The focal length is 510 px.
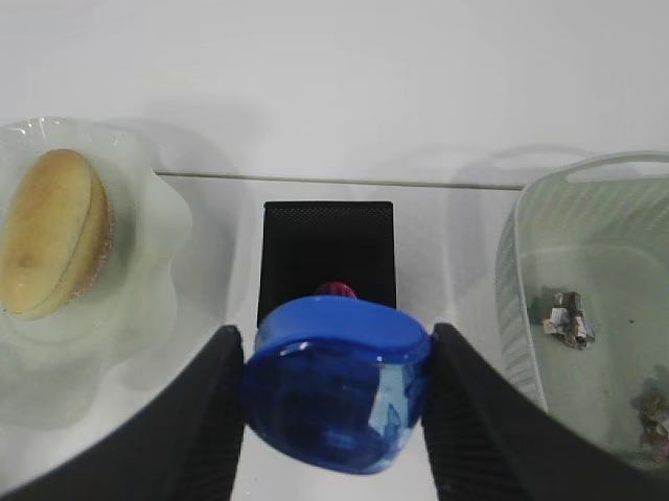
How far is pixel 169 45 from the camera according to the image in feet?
1.547

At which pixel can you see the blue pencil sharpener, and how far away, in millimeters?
[337, 381], 108 millimeters

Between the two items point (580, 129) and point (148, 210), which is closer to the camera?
point (148, 210)

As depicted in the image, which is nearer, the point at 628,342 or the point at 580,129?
the point at 628,342

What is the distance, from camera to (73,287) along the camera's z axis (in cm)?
34.8

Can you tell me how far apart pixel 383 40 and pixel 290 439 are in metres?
0.414

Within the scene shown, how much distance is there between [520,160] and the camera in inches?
16.13

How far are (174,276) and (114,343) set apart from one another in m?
0.062

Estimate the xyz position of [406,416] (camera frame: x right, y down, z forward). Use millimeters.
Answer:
(15, 40, 111)

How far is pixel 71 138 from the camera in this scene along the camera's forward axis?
0.381 meters

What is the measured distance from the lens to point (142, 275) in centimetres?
38.4

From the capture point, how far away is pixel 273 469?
331mm

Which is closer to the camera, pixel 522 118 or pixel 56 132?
pixel 56 132

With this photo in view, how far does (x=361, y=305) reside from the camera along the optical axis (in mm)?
120

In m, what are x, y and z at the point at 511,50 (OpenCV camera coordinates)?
(0.152, -0.156, 0.449)

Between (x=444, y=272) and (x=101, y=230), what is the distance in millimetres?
249

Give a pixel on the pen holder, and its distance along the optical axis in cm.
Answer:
(325,256), 28.3 cm

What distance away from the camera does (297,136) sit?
429 mm
